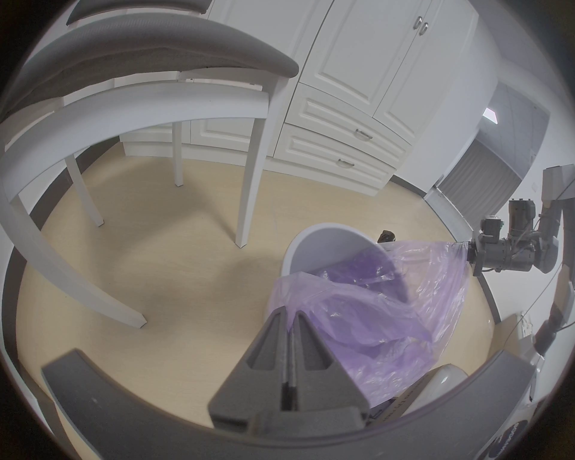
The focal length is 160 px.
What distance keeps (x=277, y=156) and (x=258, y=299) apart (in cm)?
65.1

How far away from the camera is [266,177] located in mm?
742

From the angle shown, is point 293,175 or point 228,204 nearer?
point 228,204

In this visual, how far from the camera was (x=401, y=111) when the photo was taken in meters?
0.562

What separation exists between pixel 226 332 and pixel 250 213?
28.1 cm

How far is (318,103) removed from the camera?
0.535 metres

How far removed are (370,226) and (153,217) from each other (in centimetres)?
94.8

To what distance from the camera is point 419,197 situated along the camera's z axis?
1821 millimetres

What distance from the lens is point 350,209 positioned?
806 millimetres

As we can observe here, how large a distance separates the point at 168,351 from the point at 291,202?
642 millimetres

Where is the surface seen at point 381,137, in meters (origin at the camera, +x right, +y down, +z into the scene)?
(0.509, -0.502, 0.678)

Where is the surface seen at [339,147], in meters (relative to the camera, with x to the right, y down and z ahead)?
(0.267, -0.429, 0.713)

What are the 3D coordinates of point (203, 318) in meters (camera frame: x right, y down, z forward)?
(-0.187, 0.196, 0.294)

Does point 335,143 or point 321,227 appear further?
point 335,143

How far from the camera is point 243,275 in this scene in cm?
39.4

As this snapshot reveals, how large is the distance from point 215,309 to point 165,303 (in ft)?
0.400

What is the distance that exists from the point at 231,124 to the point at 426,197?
110.51 inches

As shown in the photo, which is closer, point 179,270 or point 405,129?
point 179,270

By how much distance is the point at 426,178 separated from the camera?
1.636 meters

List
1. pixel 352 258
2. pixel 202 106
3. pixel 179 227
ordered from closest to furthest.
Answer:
1. pixel 202 106
2. pixel 352 258
3. pixel 179 227

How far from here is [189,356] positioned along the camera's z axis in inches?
9.14

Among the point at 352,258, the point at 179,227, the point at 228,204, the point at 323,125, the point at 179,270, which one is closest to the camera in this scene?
the point at 352,258

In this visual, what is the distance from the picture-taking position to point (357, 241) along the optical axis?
0.274 meters
